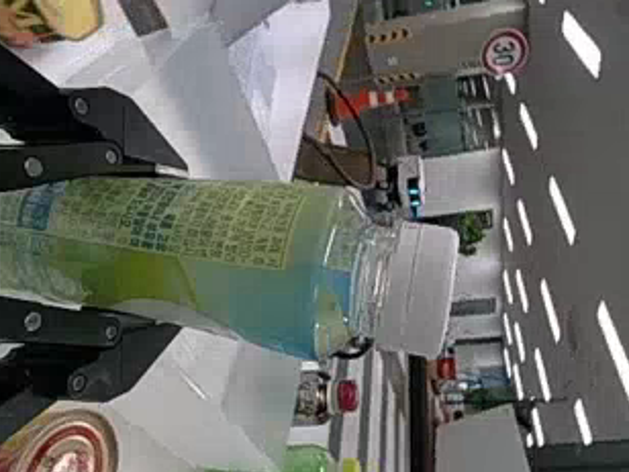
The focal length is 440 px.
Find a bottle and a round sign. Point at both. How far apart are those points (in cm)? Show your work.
Bottle: at (254, 260), depth ≈ 10.9 cm
Round sign: at (503, 52), depth ≈ 437.9 cm
Difference across the image ≈ 235.6 cm
Depth difference = 437.9 - 10.9 = 427.0 cm
Distance = √(difference across the image² + depth difference²) = √(235.6² + 427.0²) = 487.7 cm
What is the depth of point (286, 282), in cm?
10.6
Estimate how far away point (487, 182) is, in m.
8.948
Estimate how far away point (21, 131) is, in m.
0.114
